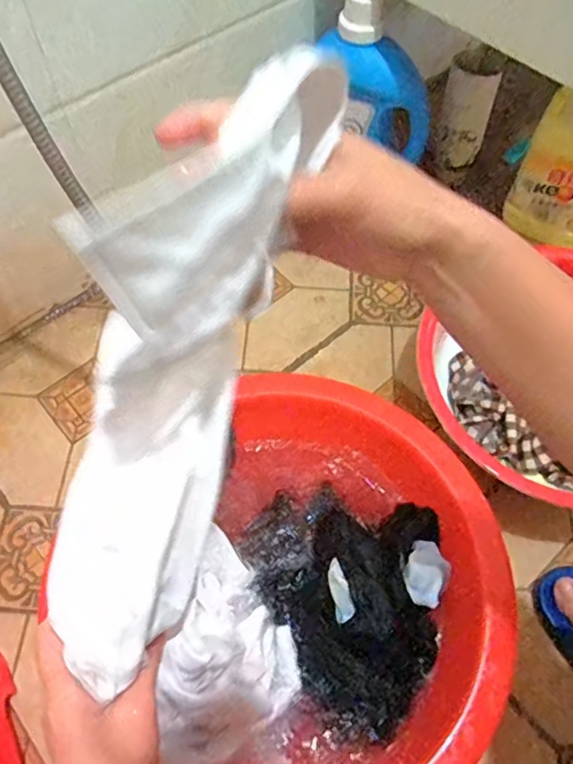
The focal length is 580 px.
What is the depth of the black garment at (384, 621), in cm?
59.1
